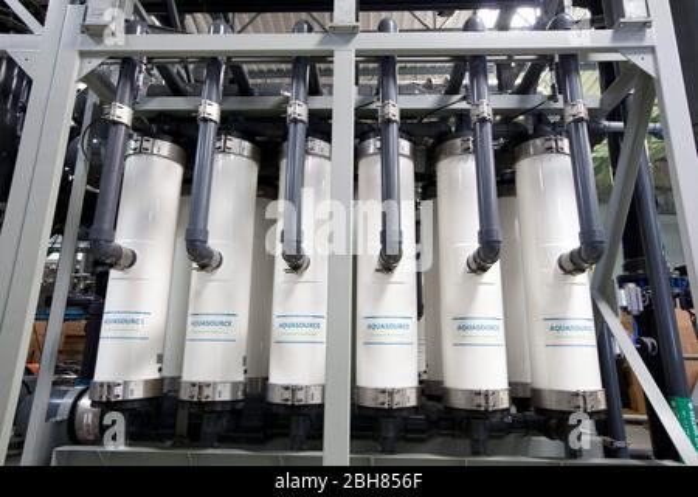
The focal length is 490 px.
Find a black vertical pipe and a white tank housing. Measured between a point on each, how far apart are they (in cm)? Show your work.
Black vertical pipe: at (579, 165), depth: about 219.9 cm
White tank housing: at (552, 286), depth: about 232.6 cm
Gap in the image plane: about 55.4 cm
Depth gap = 232.6 - 219.9 = 12.7 cm
Total distance = sqrt(gap in the image plane^2 + depth gap^2) = sqrt(55.4^2 + 12.7^2) = 56.8 cm
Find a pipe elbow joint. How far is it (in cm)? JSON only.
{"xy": [580, 258], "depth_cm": 218.6}
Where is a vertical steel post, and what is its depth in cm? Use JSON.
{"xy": [342, 267], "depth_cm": 204.0}
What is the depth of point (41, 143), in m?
2.180
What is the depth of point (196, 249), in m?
2.174
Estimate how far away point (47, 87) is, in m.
2.232
